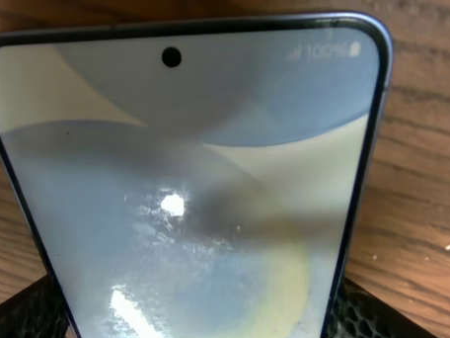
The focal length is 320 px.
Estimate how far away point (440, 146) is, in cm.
7.2
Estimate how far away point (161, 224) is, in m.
0.072
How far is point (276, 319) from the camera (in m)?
0.088
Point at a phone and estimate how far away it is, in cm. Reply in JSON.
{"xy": [185, 129], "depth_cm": 6.1}
